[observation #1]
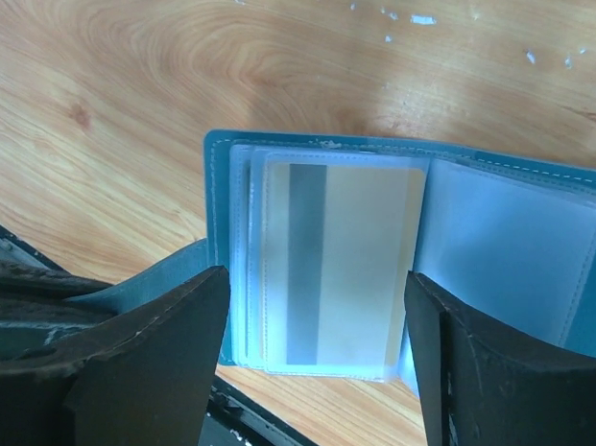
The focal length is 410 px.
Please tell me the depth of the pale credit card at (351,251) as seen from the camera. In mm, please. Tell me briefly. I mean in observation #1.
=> Roughly 152 millimetres.
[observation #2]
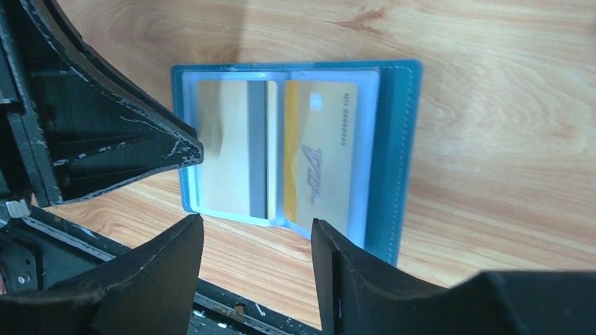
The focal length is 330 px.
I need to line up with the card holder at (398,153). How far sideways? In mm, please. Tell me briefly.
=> I'd say 73 millimetres to the right.
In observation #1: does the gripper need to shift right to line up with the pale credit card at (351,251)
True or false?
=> True.
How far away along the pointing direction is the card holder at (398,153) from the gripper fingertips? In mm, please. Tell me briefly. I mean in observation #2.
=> 40 millimetres.
